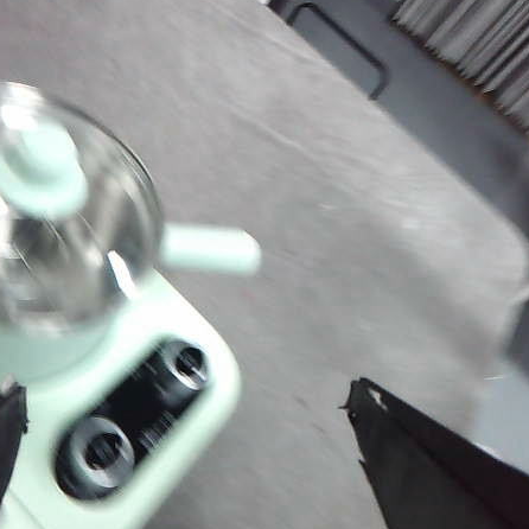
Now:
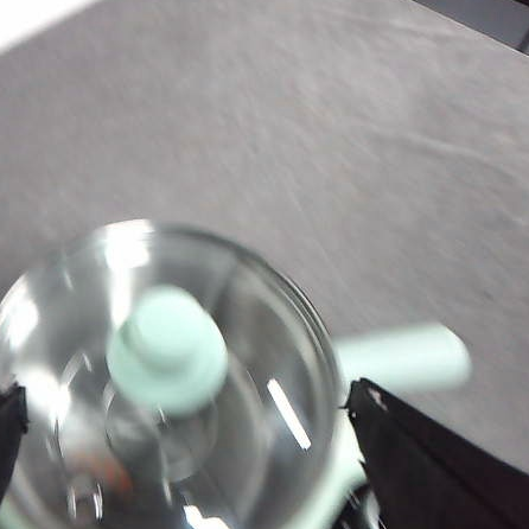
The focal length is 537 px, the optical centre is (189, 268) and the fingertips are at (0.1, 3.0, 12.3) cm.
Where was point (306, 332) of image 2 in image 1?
[148, 209]
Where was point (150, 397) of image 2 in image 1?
[17, 199]
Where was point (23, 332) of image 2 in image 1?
out of view
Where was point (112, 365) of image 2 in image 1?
out of view
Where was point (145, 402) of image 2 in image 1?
[12, 206]
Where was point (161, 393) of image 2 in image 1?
[29, 198]
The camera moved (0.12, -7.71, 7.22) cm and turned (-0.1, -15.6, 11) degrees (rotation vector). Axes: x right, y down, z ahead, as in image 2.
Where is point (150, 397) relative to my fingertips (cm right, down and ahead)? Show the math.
In image 1: (17, 199)
Lens distortion: small
With the camera's turn undone = (17, 199) rotated by (0.1, 15.6, -11) degrees = (158, 220)
Shift in y = 220 - 397 = -177 px
Pixels from centre = 220 - 268 = -48 px
Depth = (focal length * move down - pixels from centre * move ahead) / shift = (537 * (-7.71) - (-48) * 7.22) / (-177) = (-4140.27 - (-346.56)) / (-177) = -3793.71 / (-177) = 21.4 cm
Right of the camera = (x - centre x) * depth / focal length = (150 - 189) * 21.4 / 537 = -1.6 cm
Down from the camera = (y - centre y) * depth / focal length = (397 - 268) * 21.4 / 537 = 5.1 cm
From the fingertips = (right, down, depth) - fingertips = (-1.6, 5.1, 21.4) - (0.1, 3.0, 12.3) = (-1.7, 2.1, 9.1) cm
Would closing now pinch that exact spot? no
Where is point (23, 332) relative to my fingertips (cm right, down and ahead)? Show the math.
In image 1: out of view, so can't triangulate
Depth by eye: about 25.1 cm
Right of the camera = (x - centre x) * depth / focal length = (23 - 189) * 25.1 / 537 = -7.8 cm
Down from the camera = (y - centre y) * depth / focal length = (332 - 268) * 25.1 / 537 = 3.0 cm
From the fingertips = (right, down, depth) - fingertips = (-7.8, 3.0, 25.1) - (0.1, 3.0, 12.3) = (-7.9, 0.0, 12.8) cm
Would closing now pinch that exact spot? no
